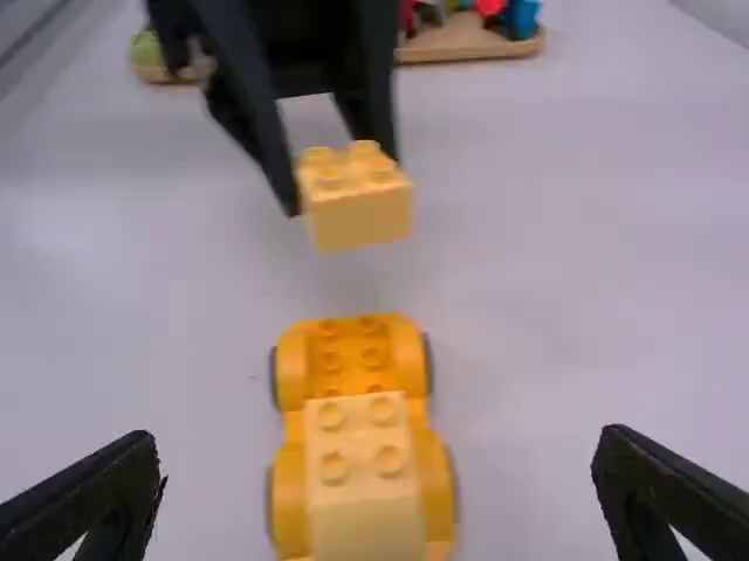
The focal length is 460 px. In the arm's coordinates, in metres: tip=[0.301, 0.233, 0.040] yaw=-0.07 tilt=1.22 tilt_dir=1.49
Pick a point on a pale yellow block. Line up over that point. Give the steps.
Pale yellow block: pixel (365, 503)
Where the gripper would land: (378, 520)
Offset right in the picture ≈ -0.003 m
Offset up in the picture ≈ 0.004 m
Picture right, in the arm's axes = (cos(yaw), sin(yaw)) = (cos(-0.07), sin(-0.07)) = (0.998, -0.070)
Picture up, in the arm's axes = (-sin(yaw), cos(yaw)) = (0.070, 0.998)
Move = offset right × picture right + offset up × picture up = -0.003 × (0.998, -0.070) + 0.004 × (0.070, 0.998) = (-0.003, 0.004) m
New position = tip + move = (0.301, 0.233) + (-0.003, 0.004) = (0.298, 0.237) m
Length of the move = √((-0.003)² + 0.004²) = 0.005 m
Lined up before the move (within 0.02 m)? 0.005 < 0.02, so yes
